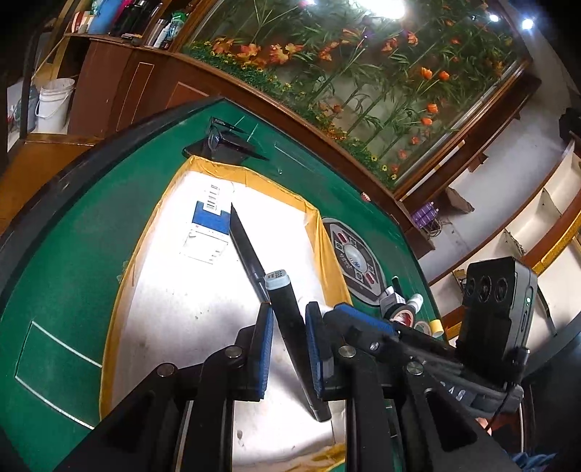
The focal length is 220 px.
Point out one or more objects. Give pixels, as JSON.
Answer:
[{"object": "white bucket", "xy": [55, 105]}, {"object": "wooden counter", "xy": [138, 84]}]

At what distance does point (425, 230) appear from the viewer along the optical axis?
1562mm

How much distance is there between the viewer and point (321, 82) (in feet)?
3.34

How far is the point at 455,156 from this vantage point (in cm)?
127.5

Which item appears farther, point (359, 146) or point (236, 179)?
point (359, 146)

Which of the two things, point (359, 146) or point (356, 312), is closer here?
point (356, 312)

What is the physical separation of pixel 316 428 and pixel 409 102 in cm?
163.7

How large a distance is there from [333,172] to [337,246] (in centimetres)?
40.3

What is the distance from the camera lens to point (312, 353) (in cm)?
8.2

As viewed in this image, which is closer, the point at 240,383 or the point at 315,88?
the point at 240,383

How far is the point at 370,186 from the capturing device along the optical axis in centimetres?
141.7

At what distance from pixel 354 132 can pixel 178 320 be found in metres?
1.47

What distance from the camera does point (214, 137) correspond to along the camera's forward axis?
291 mm

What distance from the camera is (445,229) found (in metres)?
1.58

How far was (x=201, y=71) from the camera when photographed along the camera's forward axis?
0.86 metres

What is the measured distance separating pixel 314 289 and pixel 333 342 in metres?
0.17

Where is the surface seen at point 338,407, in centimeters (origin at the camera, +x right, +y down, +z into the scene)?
(4.7, 14.4, 16.4)

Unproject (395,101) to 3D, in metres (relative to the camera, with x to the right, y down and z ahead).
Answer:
(0.695, -0.961, 1.064)
